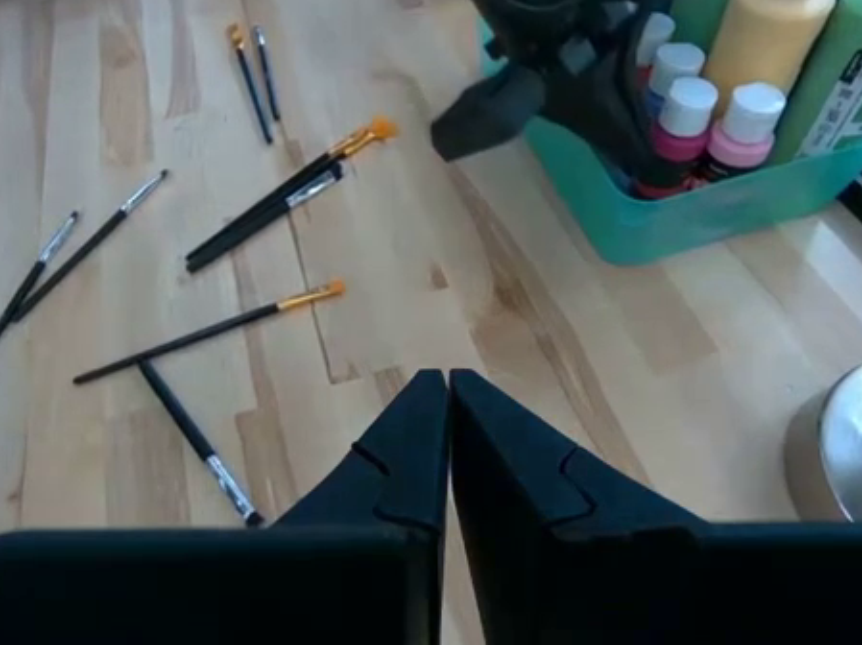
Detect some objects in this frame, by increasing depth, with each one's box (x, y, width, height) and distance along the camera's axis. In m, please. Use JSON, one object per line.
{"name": "pink paint bottle", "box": [695, 83, 92, 103], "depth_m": 0.335}
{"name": "black paintbrush", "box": [138, 361, 125, 167], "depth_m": 0.345}
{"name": "black paintbrush", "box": [186, 161, 158, 112], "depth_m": 0.424}

